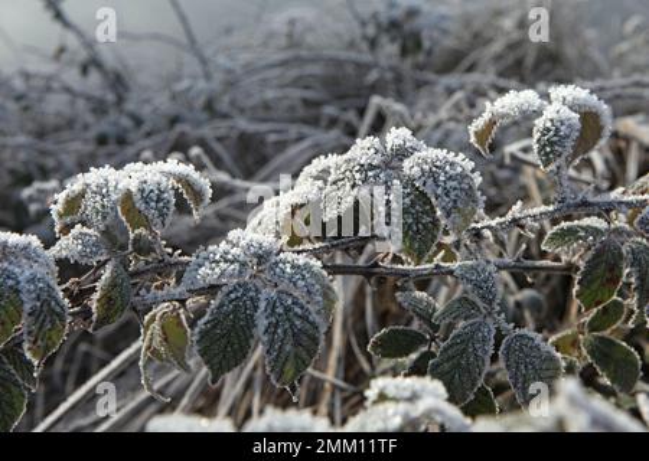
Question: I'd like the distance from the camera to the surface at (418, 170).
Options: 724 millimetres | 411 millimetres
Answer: 724 millimetres

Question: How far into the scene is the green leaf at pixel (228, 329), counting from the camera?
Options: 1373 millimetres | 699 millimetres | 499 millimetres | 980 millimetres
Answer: 699 millimetres

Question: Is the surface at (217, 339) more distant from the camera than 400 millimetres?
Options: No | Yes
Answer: Yes

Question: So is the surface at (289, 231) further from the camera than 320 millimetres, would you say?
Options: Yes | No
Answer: Yes

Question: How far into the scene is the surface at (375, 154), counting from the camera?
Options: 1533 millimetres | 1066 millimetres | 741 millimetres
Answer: 741 millimetres

